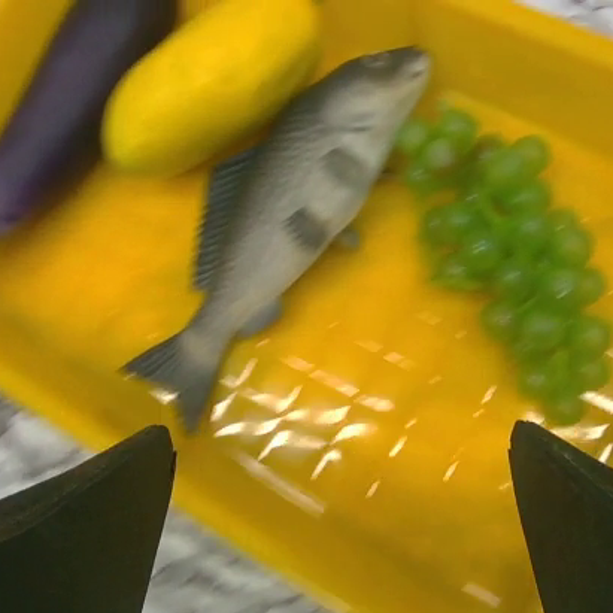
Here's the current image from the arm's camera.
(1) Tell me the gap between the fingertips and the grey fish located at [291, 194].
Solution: ~15.1 cm
